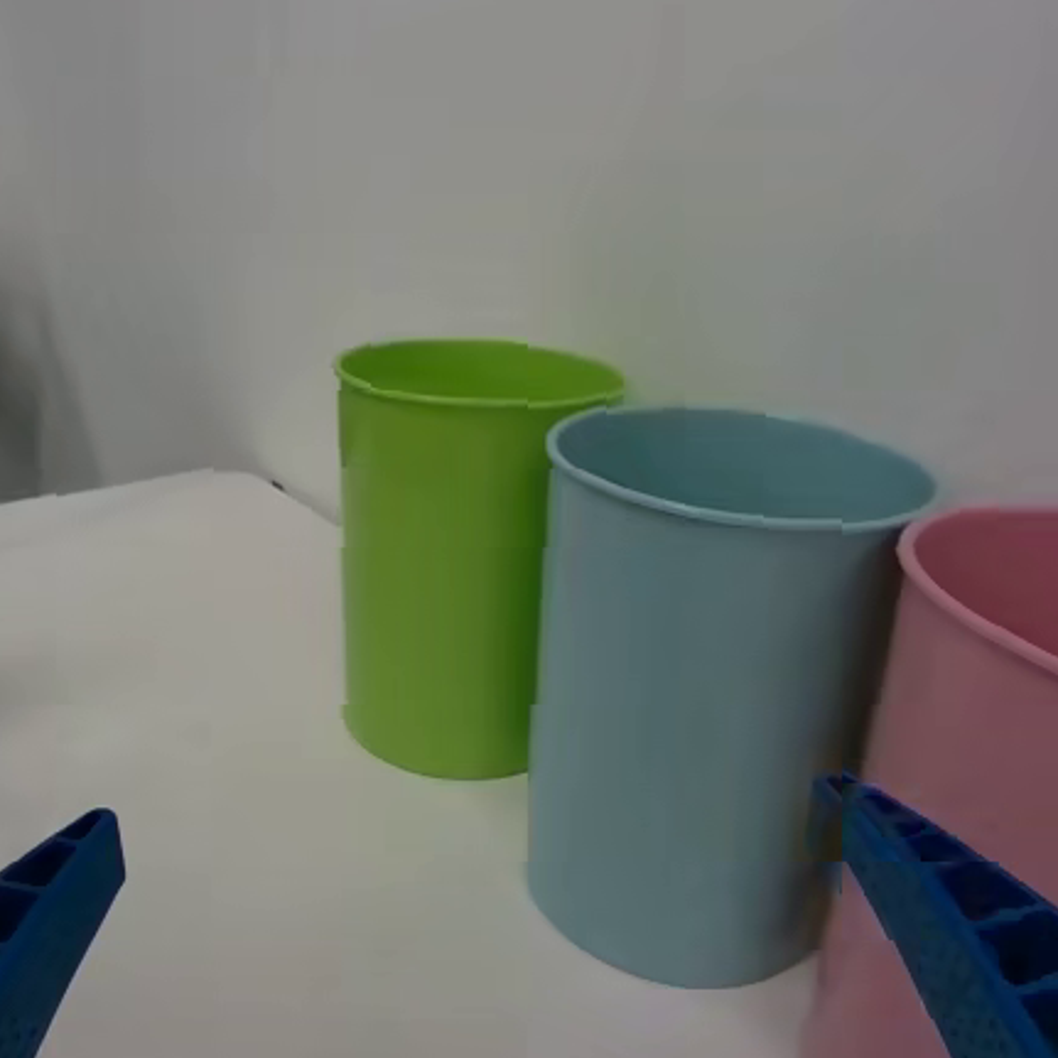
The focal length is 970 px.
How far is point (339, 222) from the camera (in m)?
0.796
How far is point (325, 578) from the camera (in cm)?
78.7
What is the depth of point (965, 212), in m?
0.411
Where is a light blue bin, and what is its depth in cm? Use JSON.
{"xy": [703, 627], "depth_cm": 35.5}
